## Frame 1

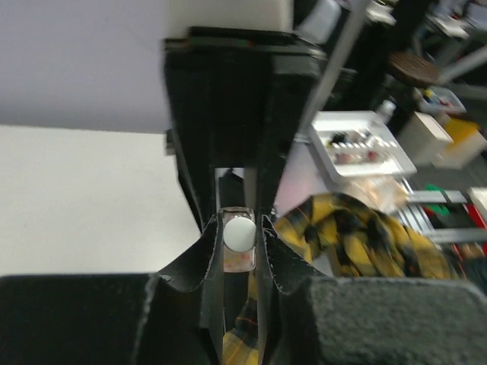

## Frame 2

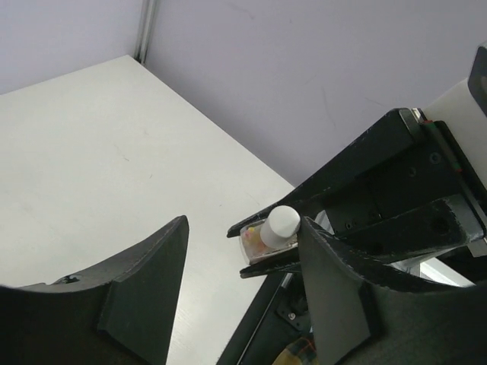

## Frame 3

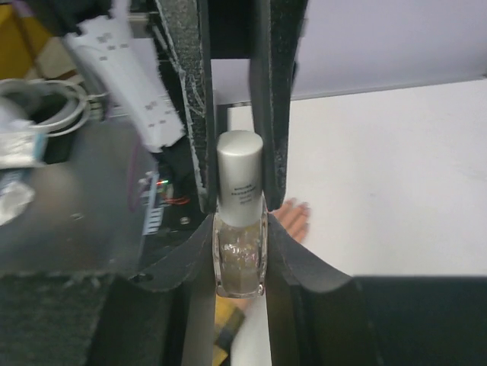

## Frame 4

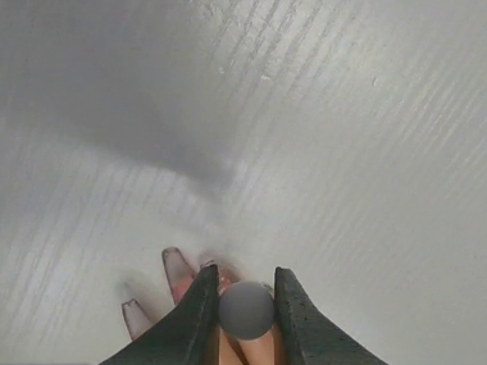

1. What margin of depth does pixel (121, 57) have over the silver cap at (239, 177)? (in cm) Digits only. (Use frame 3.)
30.6
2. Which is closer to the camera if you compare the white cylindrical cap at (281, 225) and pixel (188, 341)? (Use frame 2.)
white cylindrical cap at (281, 225)
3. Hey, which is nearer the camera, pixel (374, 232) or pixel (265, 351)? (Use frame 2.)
pixel (374, 232)
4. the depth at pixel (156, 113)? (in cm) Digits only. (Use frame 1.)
81.7
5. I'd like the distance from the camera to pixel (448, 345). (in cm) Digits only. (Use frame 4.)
24.6
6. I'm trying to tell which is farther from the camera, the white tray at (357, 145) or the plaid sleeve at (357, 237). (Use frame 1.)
white tray
